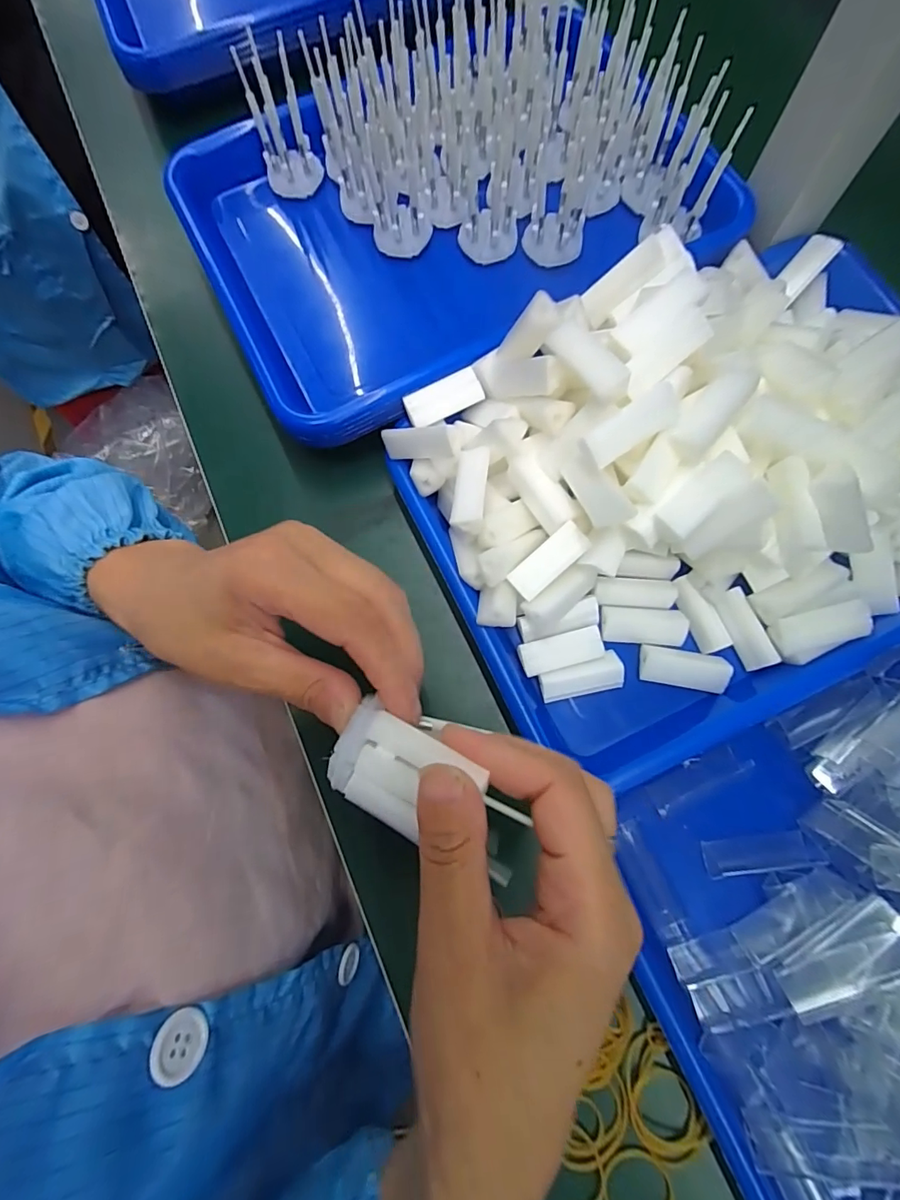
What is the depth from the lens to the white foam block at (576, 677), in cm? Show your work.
Edge pixels: (540, 691), (624, 667)
Real span across the line of sight ≈ 4.9 cm
Span in the image = sqrt((624 - 540)^2 + (691 - 667)^2) = 87 px
Focal length ≈ 490 px
Depth = focal length * real span / span in the image = 490 * 4.9 / 87 = 27.6 cm
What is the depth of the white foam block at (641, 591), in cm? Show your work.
Edge pixels: (594, 591), (677, 595)
Real span across the line of sight ≈ 4.8 cm
Span in the image = sqrt((677 - 594)^2 + (595 - 591)^2) = 83 px
Depth = focal length * real span / span in the image = 490 * 4.8 / 83 = 28.3 cm
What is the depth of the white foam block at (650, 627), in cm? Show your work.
Edge pixels: (600, 625), (689, 629)
Real span across the line of sight ≈ 5.1 cm
Span in the image = sqrt((689 - 600)^2 + (629 - 625)^2) = 89 px
Depth = focal length * real span / span in the image = 490 * 5.1 / 89 = 28.1 cm
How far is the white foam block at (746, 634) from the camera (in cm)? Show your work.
Edge pixels: (723, 591), (765, 668)
Real span across the line of sight ≈ 4.9 cm
Span in the image = sqrt((765 - 723)^2 + (668 - 591)^2) = 88 px
Depth = focal length * real span / span in the image = 490 * 4.9 / 88 = 27.3 cm
